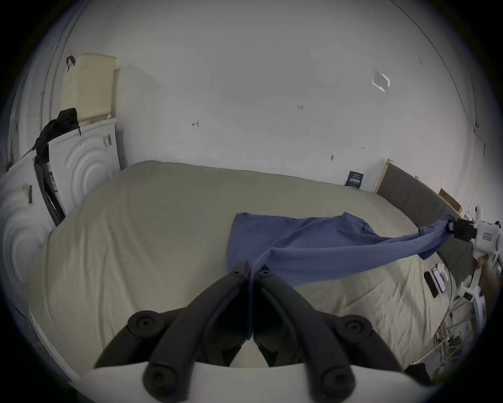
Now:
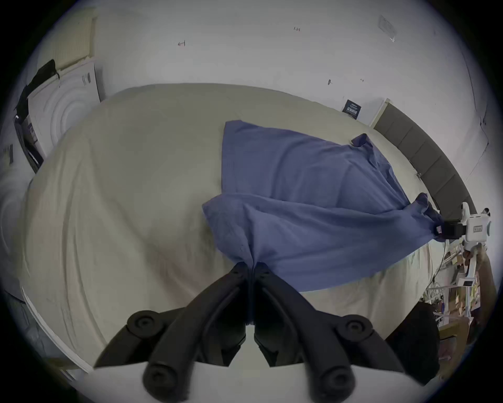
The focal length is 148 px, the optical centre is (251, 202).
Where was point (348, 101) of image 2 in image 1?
[351, 172]
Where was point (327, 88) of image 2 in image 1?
[329, 164]
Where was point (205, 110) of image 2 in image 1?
[215, 220]
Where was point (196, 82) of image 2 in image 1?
[208, 165]
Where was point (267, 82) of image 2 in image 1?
[274, 166]
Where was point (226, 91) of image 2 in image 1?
[235, 184]
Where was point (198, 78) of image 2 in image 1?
[210, 162]
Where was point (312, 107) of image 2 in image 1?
[316, 192]
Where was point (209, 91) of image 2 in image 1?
[219, 184]
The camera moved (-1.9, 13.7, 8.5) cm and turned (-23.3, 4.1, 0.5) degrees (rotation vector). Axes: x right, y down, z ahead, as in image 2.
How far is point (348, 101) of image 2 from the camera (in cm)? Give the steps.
Match in image 1: (351, 172)
Lens distortion: too large to triangulate
Depth by eye ≈ 82.5 cm
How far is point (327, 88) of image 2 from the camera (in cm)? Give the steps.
Match in image 1: (329, 164)
Lens distortion: too large to triangulate
Depth by eye ≈ 75.7 cm
